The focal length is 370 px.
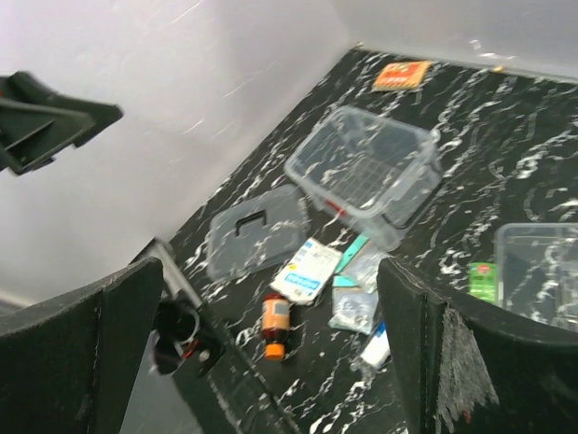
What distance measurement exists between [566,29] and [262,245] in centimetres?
62.9

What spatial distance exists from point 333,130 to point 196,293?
1.408 feet

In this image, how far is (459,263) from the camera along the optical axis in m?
0.531

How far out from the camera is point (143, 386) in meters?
0.697

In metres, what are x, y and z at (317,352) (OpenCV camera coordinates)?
(0.044, 0.208, 0.562)

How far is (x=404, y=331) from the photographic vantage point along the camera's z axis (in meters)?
0.116

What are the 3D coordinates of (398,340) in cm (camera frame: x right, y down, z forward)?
(3.7, 4.1, 12.1)

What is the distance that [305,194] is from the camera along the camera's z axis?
0.760 metres

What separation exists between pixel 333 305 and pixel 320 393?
0.132 m

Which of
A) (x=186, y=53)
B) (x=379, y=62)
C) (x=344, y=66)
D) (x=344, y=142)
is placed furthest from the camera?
(x=344, y=66)

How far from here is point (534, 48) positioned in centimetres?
63.9

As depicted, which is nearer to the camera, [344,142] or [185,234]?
[344,142]

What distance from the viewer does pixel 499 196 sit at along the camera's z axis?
1.823ft

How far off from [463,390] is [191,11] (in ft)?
2.770

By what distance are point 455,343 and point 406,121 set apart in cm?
71.4

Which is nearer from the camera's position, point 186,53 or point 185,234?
point 186,53

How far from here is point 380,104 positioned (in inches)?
31.46

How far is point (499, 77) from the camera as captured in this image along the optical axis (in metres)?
0.680

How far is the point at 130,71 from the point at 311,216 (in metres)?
0.464

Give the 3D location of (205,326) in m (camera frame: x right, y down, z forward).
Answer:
(-0.159, 0.209, 0.698)

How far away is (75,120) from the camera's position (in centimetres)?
35.0

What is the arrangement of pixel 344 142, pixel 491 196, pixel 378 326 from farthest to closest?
1. pixel 344 142
2. pixel 491 196
3. pixel 378 326

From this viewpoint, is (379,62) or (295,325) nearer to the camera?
(295,325)
